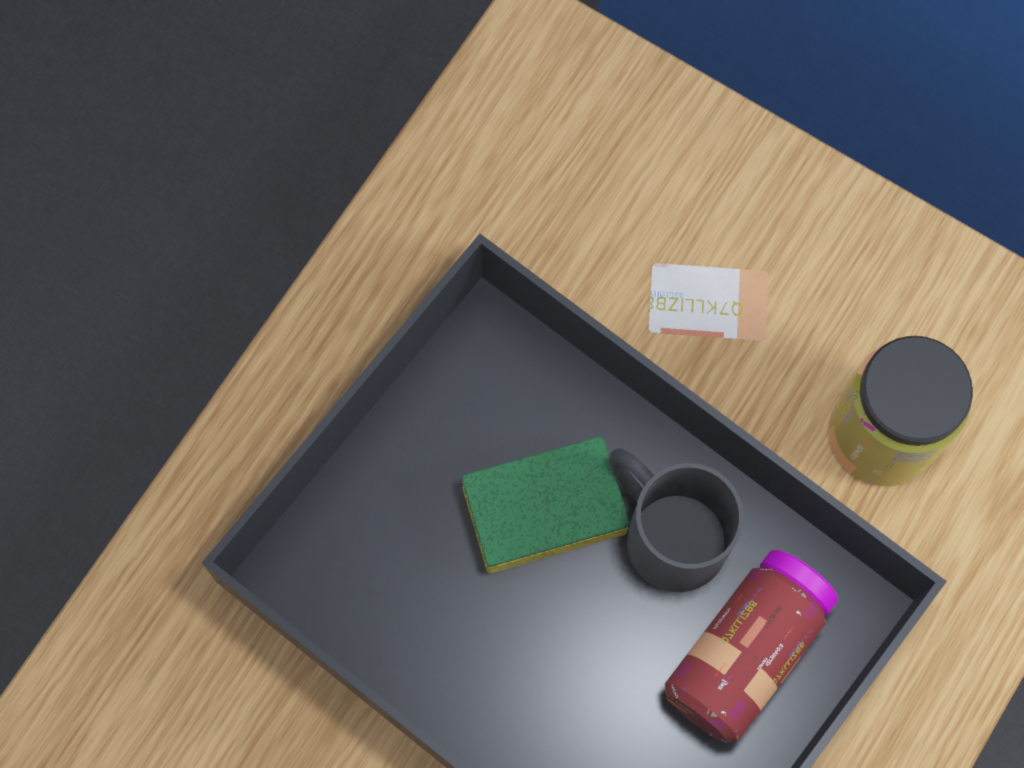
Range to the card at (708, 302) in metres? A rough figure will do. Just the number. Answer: 1.4
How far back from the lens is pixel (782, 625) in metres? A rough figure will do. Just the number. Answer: 1.3
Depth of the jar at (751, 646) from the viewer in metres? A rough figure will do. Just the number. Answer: 1.3
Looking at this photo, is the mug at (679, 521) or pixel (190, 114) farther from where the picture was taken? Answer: pixel (190, 114)
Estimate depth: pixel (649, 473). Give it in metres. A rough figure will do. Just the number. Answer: 1.3
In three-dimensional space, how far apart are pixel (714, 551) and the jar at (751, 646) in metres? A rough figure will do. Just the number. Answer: 0.1
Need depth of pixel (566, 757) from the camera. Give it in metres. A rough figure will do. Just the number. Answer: 1.3
